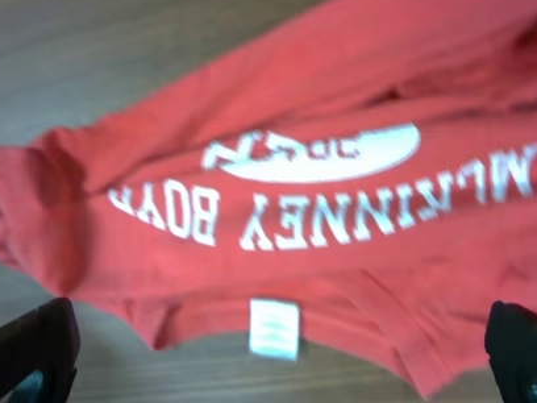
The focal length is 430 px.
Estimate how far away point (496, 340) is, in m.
0.092
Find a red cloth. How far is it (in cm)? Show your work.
Pixel: (436, 157)
Edges: (310, 12), (459, 371)
Size in pixels = sqrt((459 - 310)^2 + (371 - 12)^2) = 389 px
Real size: about 26.5 cm
Depth = focal length * real size / size in pixels = 430 * 26.5 / 389 = 29.3 cm
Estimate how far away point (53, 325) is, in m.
0.085
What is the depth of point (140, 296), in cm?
32.1
